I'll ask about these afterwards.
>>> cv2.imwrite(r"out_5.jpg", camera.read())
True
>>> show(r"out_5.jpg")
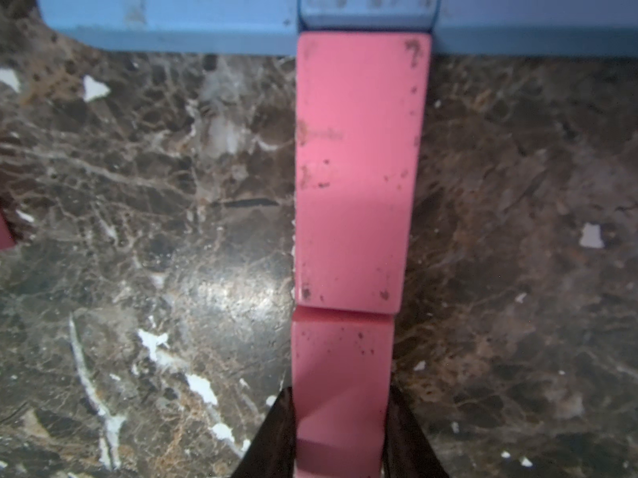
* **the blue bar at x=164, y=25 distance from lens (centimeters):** 6.3
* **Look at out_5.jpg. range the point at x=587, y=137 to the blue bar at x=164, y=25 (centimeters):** 10.4
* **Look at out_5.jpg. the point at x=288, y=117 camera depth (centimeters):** 7.6
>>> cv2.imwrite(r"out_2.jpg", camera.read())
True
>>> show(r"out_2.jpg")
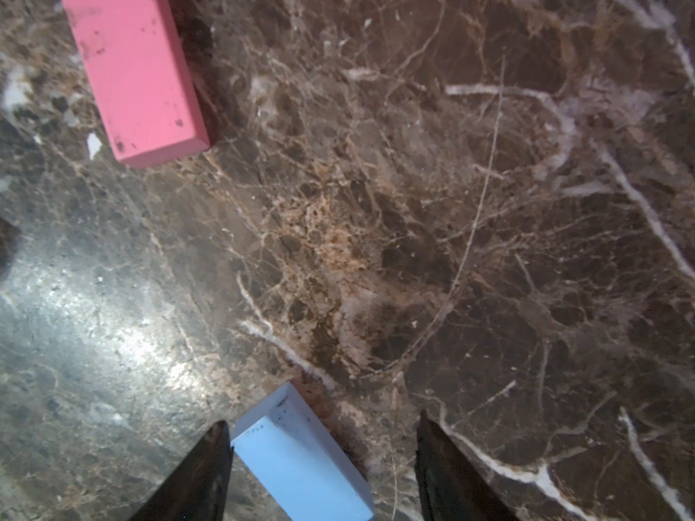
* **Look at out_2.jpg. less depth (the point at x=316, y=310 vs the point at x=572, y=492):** point at x=316, y=310
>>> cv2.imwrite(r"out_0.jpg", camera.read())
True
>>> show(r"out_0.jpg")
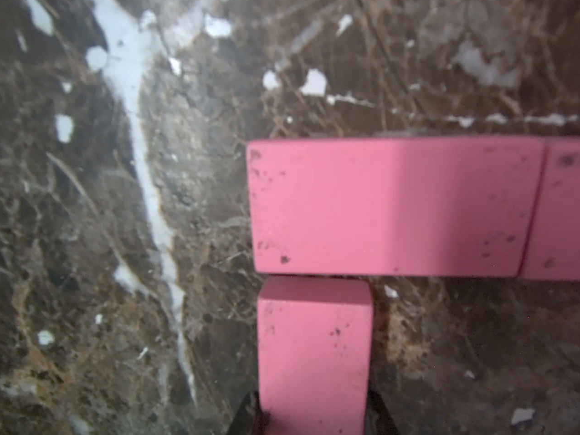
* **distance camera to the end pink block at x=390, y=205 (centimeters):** 6.6
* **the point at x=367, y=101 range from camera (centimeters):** 7.3
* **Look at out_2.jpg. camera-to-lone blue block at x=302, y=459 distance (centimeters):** 11.2
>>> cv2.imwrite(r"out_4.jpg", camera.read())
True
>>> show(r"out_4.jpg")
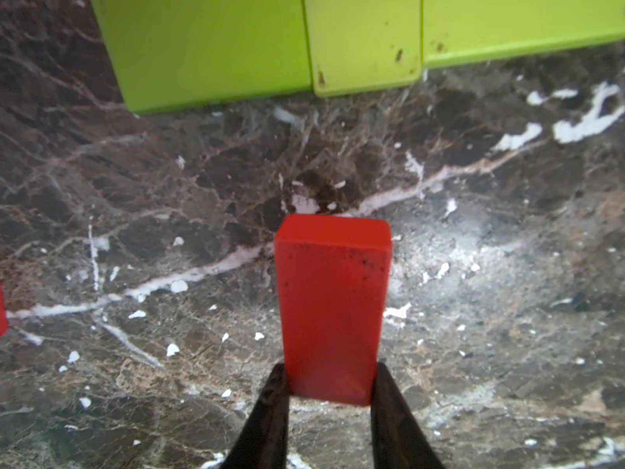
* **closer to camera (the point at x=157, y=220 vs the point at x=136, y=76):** point at x=136, y=76
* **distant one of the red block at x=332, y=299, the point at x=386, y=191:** point at x=386, y=191
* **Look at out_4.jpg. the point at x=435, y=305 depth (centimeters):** 11.0
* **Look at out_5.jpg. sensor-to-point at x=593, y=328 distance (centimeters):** 7.5
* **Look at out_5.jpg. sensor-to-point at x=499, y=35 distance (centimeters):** 5.5
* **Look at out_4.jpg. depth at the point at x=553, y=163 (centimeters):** 8.5
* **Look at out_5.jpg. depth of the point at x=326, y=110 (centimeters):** 6.0
